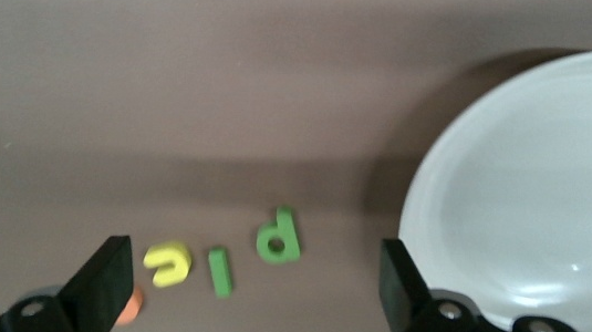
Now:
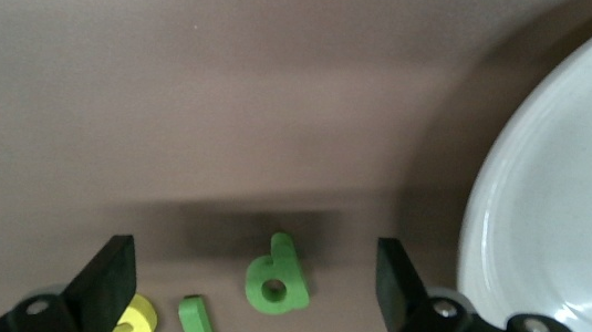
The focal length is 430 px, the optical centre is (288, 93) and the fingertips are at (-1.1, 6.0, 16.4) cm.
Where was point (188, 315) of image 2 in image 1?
[214, 261]
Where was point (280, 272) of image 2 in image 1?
[281, 232]
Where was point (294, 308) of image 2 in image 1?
[290, 260]
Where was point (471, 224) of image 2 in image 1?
[412, 203]
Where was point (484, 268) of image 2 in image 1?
[420, 236]
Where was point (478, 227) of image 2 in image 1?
[417, 206]
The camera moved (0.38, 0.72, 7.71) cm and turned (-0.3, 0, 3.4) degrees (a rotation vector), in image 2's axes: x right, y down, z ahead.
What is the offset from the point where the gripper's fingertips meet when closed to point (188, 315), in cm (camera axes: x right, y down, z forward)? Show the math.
Same point in image 1: (214, 261)
Lens distortion: small
Corrected for the turn = (214, 261) rotated by (0.3, 0, -3.4) degrees = (224, 262)
Shift in y = 262 - 315 = -53 px
Pixels from centre = 262 - 93 = 169 px
Depth = (focal length * move down - pixels from centre * move ahead) / shift = (430 * 0.72 - 169 * 7.71) / (-53) = (309.6 - 1302.99) / (-53) = -993.39 / (-53) = 18.7 cm
Right of the camera: about -4.4 cm
Down from the camera: about 9.8 cm
Offset = (right, down, depth) - fingertips = (-4.4, 9.8, 18.7) - (-1.1, 6.0, 16.4) = (-3.3, 3.8, 2.3) cm
Would the fingertips close on that exact spot? no
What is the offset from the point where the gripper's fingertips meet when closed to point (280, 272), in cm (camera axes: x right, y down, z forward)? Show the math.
Same point in image 1: (281, 232)
Lens distortion: small
Corrected for the turn = (281, 232) rotated by (0.3, 0, -3.4) degrees = (289, 230)
Shift in y = 230 - 272 = -42 px
Pixels from centre = 230 - 93 = 137 px
Depth = (focal length * move down - pixels from centre * move ahead) / shift = (430 * 0.72 - 137 * 7.71) / (-42) = (309.6 - 1056.27) / (-42) = -746.67 / (-42) = 17.8 cm
Right of the camera = (x - centre x) * depth / focal length = (280 - 288) * 17.8 / 430 = -0.3 cm
Down from the camera = (y - centre y) * depth / focal length = (272 - 93) * 17.8 / 430 = 7.4 cm
Offset = (right, down, depth) - fingertips = (-0.3, 7.4, 17.8) - (-1.1, 6.0, 16.4) = (0.8, 1.4, 1.4) cm
Would the fingertips close on that exact spot? maybe
